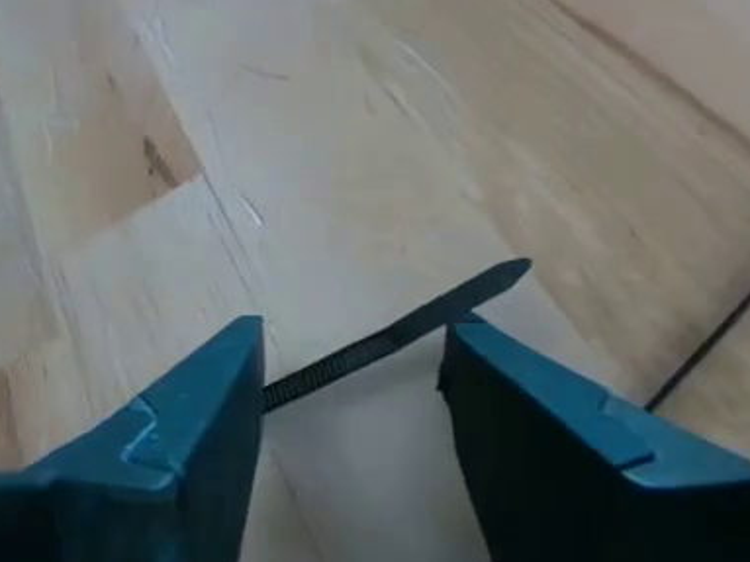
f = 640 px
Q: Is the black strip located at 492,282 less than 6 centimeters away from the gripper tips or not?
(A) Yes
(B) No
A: A
